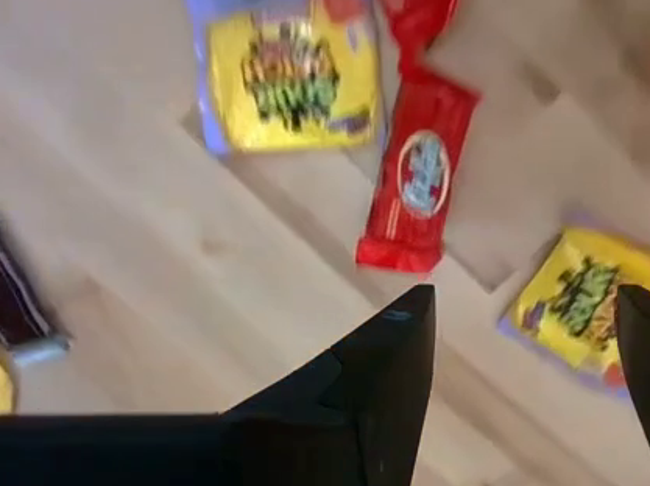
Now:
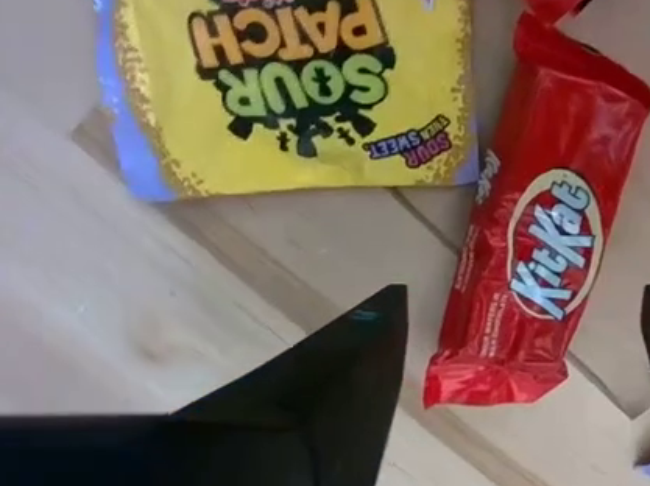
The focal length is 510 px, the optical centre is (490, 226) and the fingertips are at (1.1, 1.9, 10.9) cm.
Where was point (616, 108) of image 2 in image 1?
[451, 100]
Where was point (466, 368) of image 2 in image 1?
[379, 245]
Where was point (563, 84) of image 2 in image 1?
[422, 89]
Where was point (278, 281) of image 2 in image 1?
[281, 200]
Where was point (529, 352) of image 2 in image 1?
[414, 239]
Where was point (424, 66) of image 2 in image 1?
[354, 83]
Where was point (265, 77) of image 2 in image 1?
[277, 90]
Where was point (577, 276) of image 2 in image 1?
[436, 192]
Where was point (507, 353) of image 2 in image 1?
[401, 238]
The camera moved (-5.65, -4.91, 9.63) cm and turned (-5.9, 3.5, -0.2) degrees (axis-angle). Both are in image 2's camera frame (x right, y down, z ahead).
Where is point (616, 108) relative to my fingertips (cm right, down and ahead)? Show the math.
Same point in image 1: (451, 100)
Lens distortion: small
Corrected for the turn = (451, 100) rotated by (5.9, -3.5, 0.2) degrees = (418, 41)
Shift in x = 418 - 616 = -198 px
Pixels from centre = 418 - 490 = -72 px
Depth = (focal length · move right - pixels from centre · move ahead) / shift = (510 · (-5.65) - (-72) · 9.63) / (-198) = (-2881.5 - (-693.36)) / (-198) = -2188.14 / (-198) = 11.1 cm
Right of the camera = (x - centre x) · depth / focal length = (616 - 490) · 11.1 / 510 = 2.7 cm
Down from the camera = (y - centre y) · depth / focal length = (108 - 226) · 11.1 / 510 = -2.6 cm
From the fingertips = (right, down, depth) - fingertips = (2.7, -2.6, 11.1) - (1.1, 1.9, 10.9) = (1.6, -4.5, 0.2) cm
Between the fingers? no
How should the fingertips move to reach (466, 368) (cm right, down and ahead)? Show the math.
Same point in image 1: (379, 245)
Lens distortion: small
Corrected for the turn = (379, 245) rotated by (5.9, -3.5, 0.2) degrees = (346, 192)
Shift in y = 192 - 368 = -176 px
Pixels from centre = 192 - 226 = -34 px
Depth = (focal length · move down - pixels from centre · move ahead) / shift = (510 · (-4.91) - (-34) · 9.63) / (-176) = (-2504.1 - (-327.42)) / (-176) = -2176.68 / (-176) = 12.4 cm
Right of the camera = (x - centre x) · depth / focal length = (466 - 490) · 12.4 / 510 = -0.6 cm
Down from the camera = (y - centre y) · depth / focal length = (368 - 226) · 12.4 / 510 = 3.5 cm
From the fingertips = (right, down, depth) - fingertips = (-0.6, 3.5, 12.4) - (1.1, 1.9, 10.9) = (-1.7, 1.6, 1.5) cm
Between the fingers? no
